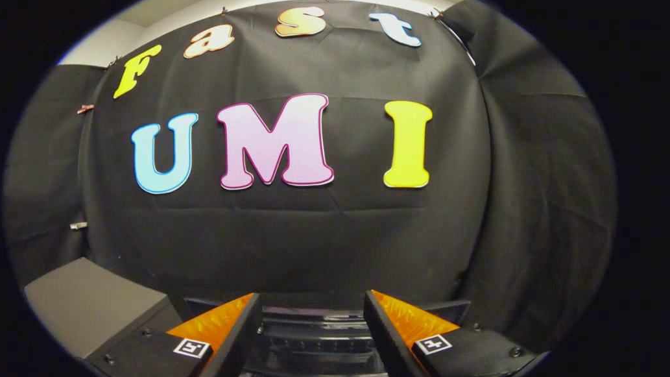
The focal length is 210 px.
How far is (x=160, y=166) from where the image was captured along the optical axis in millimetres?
632

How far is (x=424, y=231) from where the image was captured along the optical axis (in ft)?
2.427

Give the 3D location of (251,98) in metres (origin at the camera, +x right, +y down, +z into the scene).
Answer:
(-0.279, -0.374, 0.647)

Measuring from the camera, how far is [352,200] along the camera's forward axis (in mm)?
708

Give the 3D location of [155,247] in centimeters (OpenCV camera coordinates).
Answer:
(-78.9, 27.7, 65.4)

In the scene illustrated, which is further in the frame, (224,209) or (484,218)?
(484,218)

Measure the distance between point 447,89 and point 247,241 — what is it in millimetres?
1038

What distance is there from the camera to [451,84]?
69.2cm

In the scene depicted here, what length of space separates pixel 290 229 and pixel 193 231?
0.391 meters

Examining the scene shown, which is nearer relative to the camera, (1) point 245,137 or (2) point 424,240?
(1) point 245,137

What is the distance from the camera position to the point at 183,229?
0.664 meters

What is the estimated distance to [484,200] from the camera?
74.9 cm

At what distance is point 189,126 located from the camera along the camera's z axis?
2.074 ft

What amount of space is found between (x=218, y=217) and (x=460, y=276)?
107.6cm

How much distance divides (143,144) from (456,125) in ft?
4.224

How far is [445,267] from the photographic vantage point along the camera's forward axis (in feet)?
2.512

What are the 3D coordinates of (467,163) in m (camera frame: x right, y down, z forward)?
(0.529, -0.129, 0.727)

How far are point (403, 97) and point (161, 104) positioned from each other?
0.968 m

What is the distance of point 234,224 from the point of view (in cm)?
68.3

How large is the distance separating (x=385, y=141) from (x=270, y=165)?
15.57 inches
